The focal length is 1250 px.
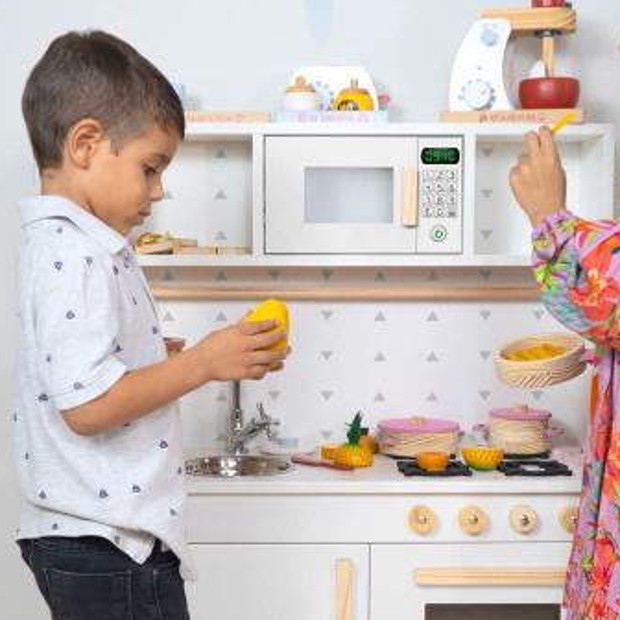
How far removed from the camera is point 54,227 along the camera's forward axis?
1500mm

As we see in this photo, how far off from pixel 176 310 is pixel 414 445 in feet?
1.82

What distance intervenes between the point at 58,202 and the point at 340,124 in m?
0.87

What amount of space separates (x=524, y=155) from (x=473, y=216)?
1.78ft

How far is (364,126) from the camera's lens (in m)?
2.28

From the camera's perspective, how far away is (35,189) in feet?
8.08

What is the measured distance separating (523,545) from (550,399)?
0.48 meters

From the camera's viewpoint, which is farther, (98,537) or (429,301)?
(429,301)

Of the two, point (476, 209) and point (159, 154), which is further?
point (476, 209)

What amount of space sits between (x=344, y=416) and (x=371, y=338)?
16 cm

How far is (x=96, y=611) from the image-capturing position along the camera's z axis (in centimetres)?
152

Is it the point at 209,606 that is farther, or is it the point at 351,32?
the point at 351,32

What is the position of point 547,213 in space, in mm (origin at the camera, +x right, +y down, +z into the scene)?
(324, -132, 1711)

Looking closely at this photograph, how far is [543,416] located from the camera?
2.30m

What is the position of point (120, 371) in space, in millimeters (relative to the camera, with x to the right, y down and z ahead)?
(-218, 72, 1456)

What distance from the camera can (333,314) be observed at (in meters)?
2.48

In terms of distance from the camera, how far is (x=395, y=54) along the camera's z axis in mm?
2453

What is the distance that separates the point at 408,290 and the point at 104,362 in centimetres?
110

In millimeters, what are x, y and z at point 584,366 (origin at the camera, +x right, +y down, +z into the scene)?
(467, 96, 2118)

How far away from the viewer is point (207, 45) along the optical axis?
246 centimetres

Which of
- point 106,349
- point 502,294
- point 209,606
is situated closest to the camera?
point 106,349

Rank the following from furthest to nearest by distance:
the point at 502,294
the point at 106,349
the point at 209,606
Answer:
the point at 502,294
the point at 209,606
the point at 106,349

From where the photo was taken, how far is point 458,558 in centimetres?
208
